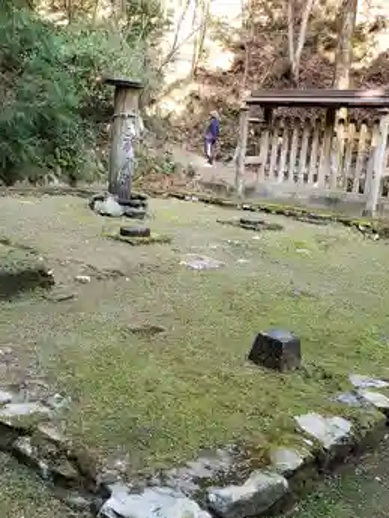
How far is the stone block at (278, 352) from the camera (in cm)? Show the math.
Edges: (248, 353), (301, 353)
Physical size ≈ 25.7 cm
Size in pixels = 301 - 248 = 53 px
Focal length ≈ 560 px
Distance from the camera = focal length · physical size / size in pixels = 560 · 25.7 / 53 = 271.5 cm
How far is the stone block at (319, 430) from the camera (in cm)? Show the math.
Edges: (294, 419), (351, 428)
Physical size ≈ 23.0 cm
Size in pixels = √((351 - 294)² + (428 - 419)²) = 58 px
Distance from the camera = focal length · physical size / size in pixels = 560 · 23.0 / 58 = 222.1 cm
